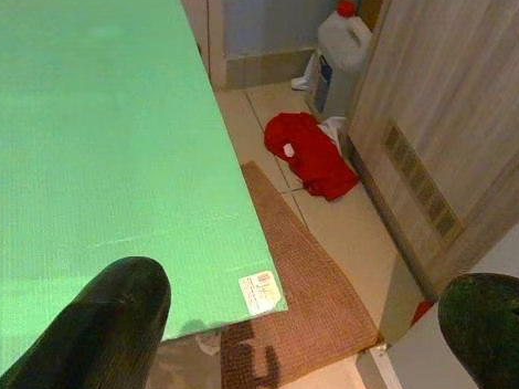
(1) From this photo, how wide is the red cloth at x=316, y=161? No need to be exact.
Solution: 12 centimeters
